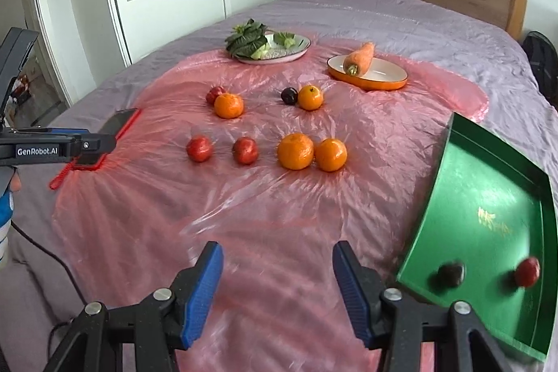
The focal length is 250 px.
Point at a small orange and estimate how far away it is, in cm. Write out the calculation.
Location: (296, 146)
Endpoints: (277, 151), (313, 151)
Span in pixels = 313 - 277 = 36 px
Actual span ≈ 4.2 cm
Distance from the camera = focal length × actual span / span in pixels = 250 × 4.2 / 36 = 29.2 cm
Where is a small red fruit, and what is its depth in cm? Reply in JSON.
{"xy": [198, 148], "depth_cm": 29.4}
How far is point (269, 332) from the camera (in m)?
0.165
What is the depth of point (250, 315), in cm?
17.6
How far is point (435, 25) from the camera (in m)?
0.819
